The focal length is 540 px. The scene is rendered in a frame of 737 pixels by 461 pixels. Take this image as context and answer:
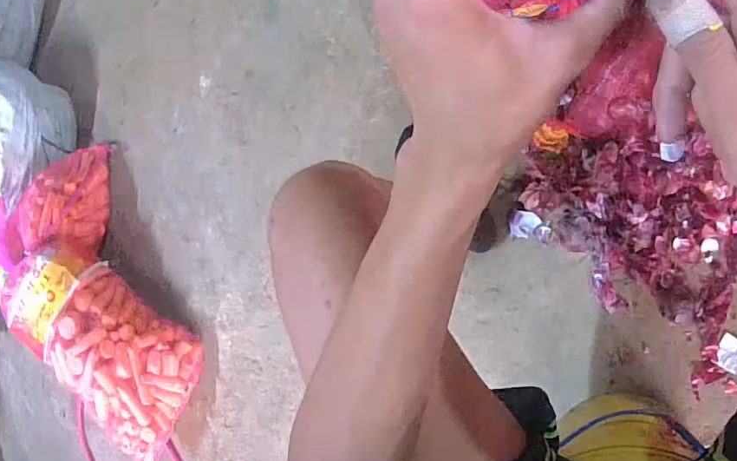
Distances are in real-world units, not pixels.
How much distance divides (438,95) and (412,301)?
0.106m

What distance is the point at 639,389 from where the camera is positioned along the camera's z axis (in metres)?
0.711

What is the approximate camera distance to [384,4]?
8.46 inches

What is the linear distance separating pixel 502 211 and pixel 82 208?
34.63 inches

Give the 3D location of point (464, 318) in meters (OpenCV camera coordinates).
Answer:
(0.150, 0.138, 0.831)

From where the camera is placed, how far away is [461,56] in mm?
209

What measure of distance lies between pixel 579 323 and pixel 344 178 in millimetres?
530

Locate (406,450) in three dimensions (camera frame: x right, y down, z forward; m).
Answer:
(0.019, 0.136, 0.316)

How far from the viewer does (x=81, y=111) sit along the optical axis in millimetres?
1283

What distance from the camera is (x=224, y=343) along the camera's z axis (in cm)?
104.6

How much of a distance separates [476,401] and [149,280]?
947mm

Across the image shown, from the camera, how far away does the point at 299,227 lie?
14.07 inches

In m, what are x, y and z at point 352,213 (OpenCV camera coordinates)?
(-0.011, -0.011, 0.369)

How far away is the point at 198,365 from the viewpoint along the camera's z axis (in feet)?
3.418

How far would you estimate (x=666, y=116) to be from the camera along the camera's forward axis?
0.215m

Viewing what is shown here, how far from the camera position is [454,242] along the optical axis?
0.262 metres
